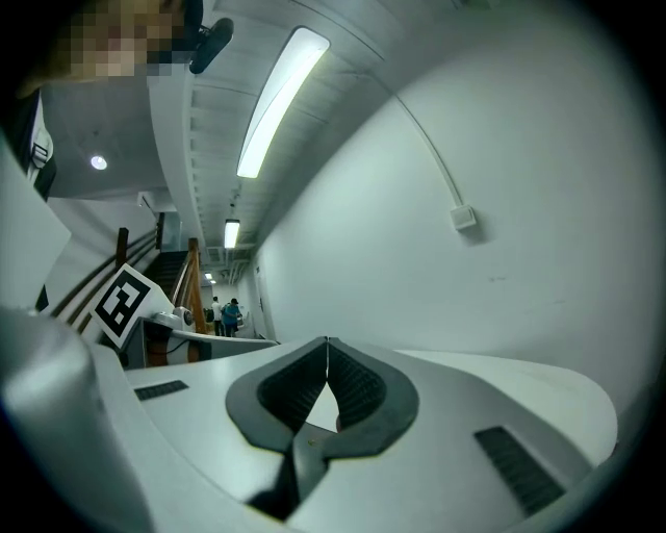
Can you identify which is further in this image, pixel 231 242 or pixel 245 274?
pixel 245 274

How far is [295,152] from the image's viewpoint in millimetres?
1558

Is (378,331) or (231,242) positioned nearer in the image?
(378,331)

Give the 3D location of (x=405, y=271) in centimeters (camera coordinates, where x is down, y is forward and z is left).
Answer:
(4.2, 78.9, -39.8)

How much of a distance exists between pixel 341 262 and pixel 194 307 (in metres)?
2.697

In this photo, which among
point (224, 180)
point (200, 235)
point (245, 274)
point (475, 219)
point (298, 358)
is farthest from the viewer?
point (245, 274)

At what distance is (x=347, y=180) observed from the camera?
3.540ft

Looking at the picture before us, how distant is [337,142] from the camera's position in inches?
44.09

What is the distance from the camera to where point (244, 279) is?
4516 millimetres

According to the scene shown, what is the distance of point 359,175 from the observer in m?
0.980

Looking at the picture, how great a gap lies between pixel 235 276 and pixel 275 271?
2.752 m

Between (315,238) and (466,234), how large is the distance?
46.29 inches

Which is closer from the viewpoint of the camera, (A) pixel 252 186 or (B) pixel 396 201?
(B) pixel 396 201

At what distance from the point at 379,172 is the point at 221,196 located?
7.152 ft

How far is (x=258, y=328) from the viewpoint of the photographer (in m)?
4.125

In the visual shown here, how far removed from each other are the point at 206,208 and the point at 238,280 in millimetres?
3059

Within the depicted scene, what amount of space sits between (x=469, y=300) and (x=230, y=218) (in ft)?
10.823

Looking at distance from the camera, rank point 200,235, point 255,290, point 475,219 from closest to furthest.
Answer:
point 475,219, point 200,235, point 255,290

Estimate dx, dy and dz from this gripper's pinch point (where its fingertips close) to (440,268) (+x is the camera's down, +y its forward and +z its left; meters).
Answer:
(-0.031, 0.534, -0.516)

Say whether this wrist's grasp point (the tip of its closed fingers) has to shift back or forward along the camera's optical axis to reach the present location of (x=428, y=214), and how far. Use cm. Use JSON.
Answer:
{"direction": "forward", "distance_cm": 55.9}

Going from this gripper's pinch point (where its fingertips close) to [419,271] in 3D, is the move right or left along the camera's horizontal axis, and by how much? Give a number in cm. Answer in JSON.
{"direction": "right", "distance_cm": 45.3}

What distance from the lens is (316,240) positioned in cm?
145.0

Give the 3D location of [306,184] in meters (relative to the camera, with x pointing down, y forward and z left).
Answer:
(-0.829, 1.548, 0.253)

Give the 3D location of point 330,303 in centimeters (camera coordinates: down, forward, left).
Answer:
(35.1, 134.9, 0.1)

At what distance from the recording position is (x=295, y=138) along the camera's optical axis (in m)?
1.373

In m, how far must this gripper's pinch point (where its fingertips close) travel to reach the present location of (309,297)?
1.572

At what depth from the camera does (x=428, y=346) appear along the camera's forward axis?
0.683m
